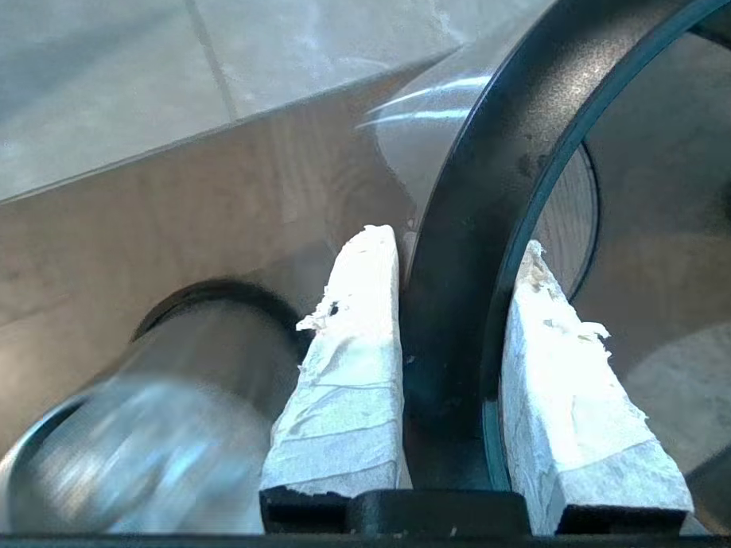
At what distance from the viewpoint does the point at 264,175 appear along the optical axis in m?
0.655

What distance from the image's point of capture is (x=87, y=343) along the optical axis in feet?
2.134

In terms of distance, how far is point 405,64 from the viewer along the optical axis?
66.8 cm

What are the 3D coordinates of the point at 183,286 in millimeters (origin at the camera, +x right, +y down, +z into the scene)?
(-225, 16, 656)

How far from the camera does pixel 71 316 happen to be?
2.119 feet

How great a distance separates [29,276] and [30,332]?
0.067 meters

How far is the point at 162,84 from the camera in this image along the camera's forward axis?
0.635 meters

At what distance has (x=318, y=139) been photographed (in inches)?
26.00

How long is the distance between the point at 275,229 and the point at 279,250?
0.028m

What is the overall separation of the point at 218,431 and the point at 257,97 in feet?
1.427

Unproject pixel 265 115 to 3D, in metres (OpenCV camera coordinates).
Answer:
(-0.124, -0.198, 0.652)

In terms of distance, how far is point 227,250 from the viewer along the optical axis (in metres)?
0.658

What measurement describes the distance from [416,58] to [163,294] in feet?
1.447

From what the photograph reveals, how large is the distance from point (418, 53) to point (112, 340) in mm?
530

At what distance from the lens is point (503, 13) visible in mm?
681

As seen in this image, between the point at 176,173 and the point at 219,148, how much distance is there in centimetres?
6.0

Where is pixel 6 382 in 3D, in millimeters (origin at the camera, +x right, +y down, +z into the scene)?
(-430, 130, 644)

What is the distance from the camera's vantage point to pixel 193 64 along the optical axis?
637 mm
